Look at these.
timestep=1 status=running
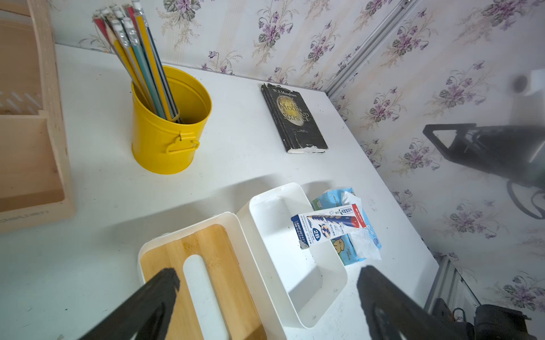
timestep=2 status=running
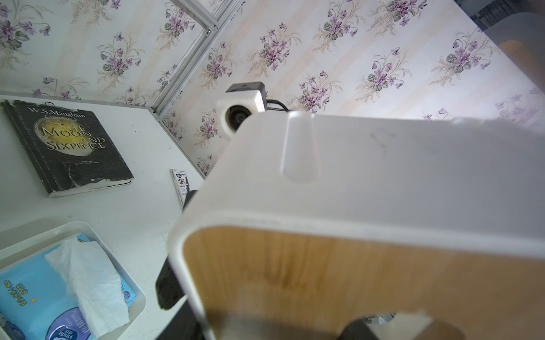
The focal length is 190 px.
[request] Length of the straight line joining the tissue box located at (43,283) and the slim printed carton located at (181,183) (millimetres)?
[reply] Best guess: 377 mm.
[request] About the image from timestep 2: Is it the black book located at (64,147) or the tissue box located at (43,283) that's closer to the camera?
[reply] The tissue box is closest.
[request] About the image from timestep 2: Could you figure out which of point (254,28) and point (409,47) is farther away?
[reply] Point (254,28) is further away.
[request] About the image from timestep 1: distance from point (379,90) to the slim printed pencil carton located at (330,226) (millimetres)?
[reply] That's roughly 663 mm.
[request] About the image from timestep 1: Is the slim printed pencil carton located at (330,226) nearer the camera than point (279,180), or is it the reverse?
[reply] That's the slim printed pencil carton located at (330,226).
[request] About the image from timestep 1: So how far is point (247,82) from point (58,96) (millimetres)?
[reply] 396 mm or so.
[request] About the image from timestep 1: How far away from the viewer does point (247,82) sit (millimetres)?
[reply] That's 551 mm.
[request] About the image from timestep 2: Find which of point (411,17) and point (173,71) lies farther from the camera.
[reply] Point (173,71), by depth.
